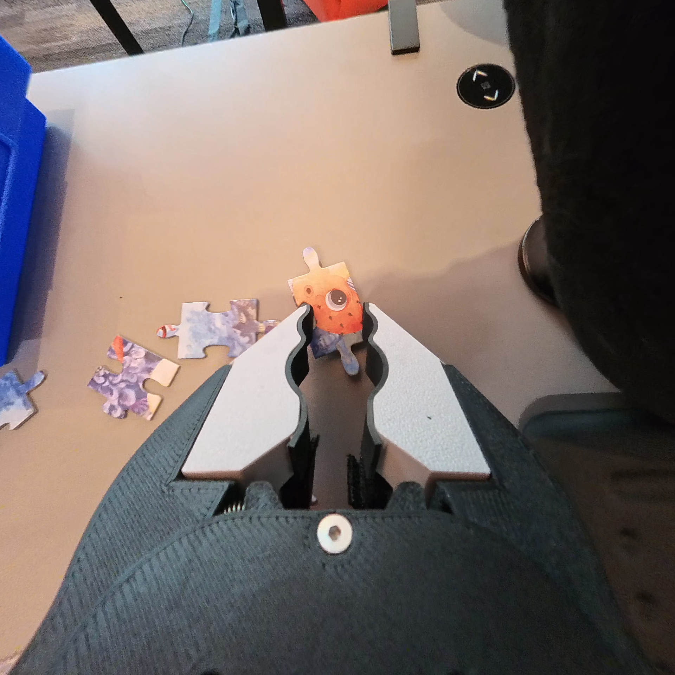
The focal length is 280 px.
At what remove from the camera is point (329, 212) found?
6.87 inches

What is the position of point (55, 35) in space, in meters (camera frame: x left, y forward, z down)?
(1.352, 1.356, -1.447)

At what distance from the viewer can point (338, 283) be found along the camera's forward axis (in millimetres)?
157

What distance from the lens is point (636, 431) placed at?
0.12 m

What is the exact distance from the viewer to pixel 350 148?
0.597 feet

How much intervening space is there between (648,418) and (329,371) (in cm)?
14.4

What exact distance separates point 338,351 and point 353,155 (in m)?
0.13

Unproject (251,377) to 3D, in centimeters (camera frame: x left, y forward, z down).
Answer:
(2.7, 8.9, 1.2)

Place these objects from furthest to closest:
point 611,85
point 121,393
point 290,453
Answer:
point 121,393 > point 290,453 > point 611,85

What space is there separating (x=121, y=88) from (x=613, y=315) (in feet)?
1.05

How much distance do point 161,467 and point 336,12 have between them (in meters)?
1.68

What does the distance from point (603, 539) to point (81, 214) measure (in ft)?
1.10

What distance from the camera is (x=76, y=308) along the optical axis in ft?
0.59

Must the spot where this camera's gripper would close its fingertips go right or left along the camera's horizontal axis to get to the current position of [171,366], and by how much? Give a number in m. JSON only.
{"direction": "left", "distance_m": 0.097}

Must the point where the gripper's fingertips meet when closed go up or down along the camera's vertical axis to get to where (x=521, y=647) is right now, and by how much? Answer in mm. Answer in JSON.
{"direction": "down", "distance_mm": 57}

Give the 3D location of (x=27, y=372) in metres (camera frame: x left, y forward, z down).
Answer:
(0.191, 0.174, 0.022)

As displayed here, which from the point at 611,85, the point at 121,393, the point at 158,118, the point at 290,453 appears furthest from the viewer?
the point at 158,118

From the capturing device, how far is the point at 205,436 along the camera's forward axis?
0.07 meters

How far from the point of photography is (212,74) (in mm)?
206

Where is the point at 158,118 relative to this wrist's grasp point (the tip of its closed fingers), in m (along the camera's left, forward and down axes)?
(0.128, 0.051, -0.141)

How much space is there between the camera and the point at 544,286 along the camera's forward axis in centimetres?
14.7

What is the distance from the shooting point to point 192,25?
129.2cm

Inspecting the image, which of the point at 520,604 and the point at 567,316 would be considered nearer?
the point at 520,604

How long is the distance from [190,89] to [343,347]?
0.22 metres

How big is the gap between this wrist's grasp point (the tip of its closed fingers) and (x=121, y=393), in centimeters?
13.5

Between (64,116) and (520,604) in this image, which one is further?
(64,116)

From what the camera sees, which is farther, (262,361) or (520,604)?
(262,361)
